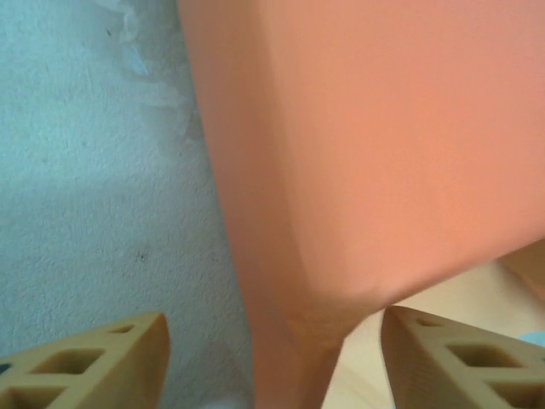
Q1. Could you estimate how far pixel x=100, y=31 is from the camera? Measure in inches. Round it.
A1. 5 in

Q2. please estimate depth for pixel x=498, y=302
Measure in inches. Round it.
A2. 7 in

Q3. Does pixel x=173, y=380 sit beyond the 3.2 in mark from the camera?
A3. yes

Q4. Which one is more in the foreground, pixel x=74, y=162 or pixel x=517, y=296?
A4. pixel x=74, y=162

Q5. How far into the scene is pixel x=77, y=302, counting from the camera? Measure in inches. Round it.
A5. 4 in

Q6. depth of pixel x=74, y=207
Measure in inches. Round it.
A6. 4 in

